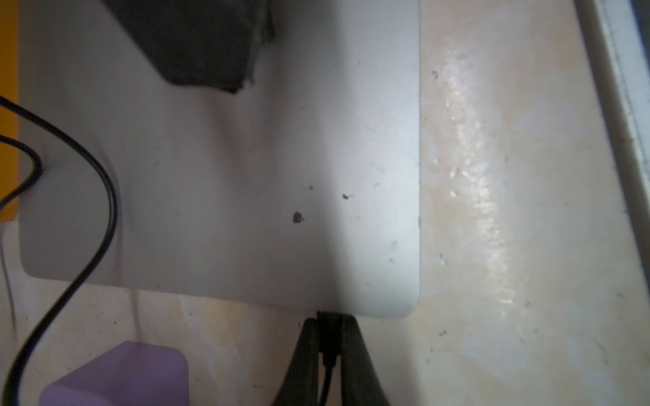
### Quick sanity check: the point at (x=350, y=122) more than 0.13 metres out from the camera? (yes/no)
no

### Give me the depth of the point at (x=334, y=79). Answer in m.
I'd estimate 0.087 metres.

### Straight-line distance, the point at (x=350, y=122) to the point at (x=579, y=317) in m?
They're about 0.103 metres apart.

### What's the 3D distance the point at (x=216, y=260) to the point at (x=576, y=168) in m?
roughly 0.144 metres

